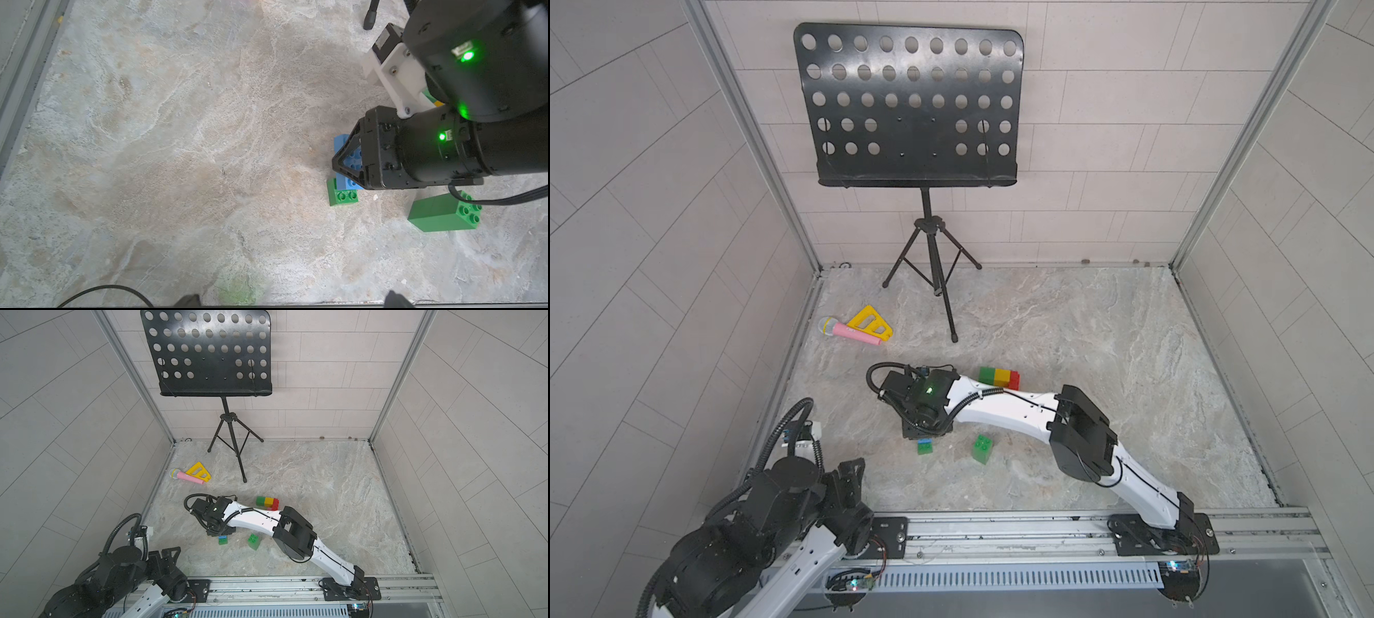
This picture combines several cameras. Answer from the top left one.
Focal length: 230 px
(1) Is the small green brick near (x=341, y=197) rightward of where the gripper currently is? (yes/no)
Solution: Yes
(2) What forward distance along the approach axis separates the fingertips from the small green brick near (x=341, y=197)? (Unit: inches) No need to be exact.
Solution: 7 inches from the fingertips.
